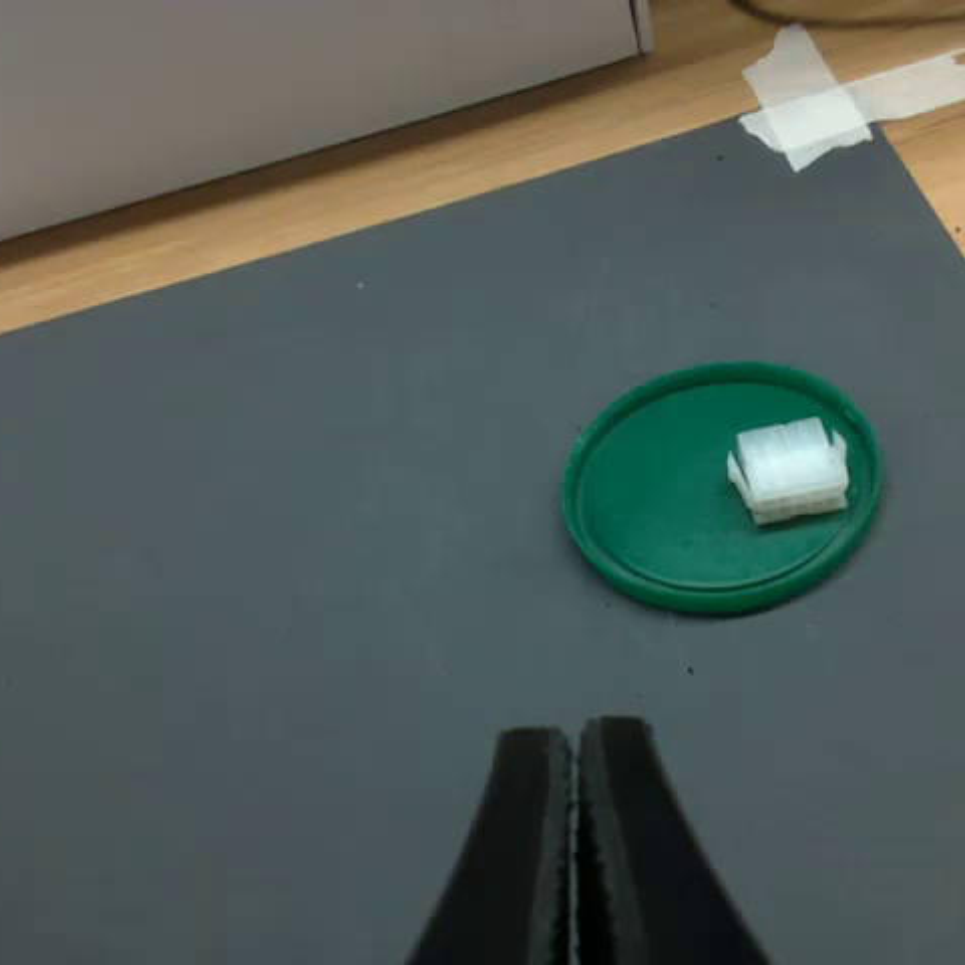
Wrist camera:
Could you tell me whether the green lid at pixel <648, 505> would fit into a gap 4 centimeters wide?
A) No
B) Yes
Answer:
A
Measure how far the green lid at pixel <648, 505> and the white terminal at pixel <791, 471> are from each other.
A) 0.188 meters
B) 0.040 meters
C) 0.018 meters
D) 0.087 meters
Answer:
B
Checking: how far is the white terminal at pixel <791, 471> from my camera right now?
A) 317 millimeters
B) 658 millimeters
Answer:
A
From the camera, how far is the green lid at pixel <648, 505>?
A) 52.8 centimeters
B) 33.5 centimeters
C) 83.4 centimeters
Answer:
B
